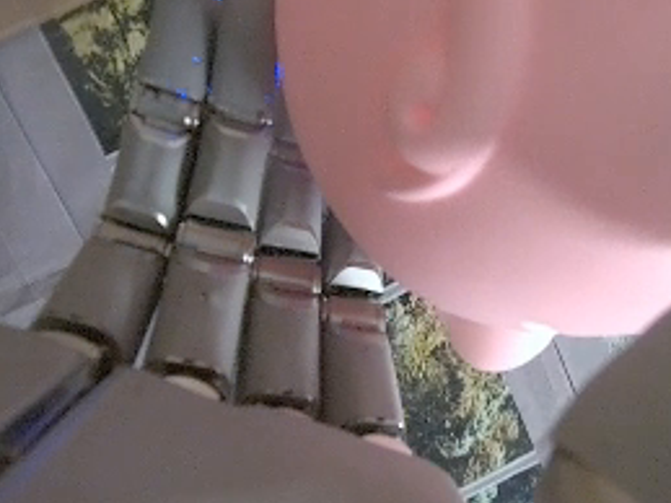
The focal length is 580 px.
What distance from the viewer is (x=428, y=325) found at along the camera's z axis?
20.96 inches

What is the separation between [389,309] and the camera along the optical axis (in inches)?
20.93

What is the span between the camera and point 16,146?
1.629ft

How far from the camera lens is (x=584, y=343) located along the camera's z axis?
528 millimetres

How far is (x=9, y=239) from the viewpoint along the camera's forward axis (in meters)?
0.51

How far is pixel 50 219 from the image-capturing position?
503 millimetres

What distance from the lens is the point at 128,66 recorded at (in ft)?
1.60
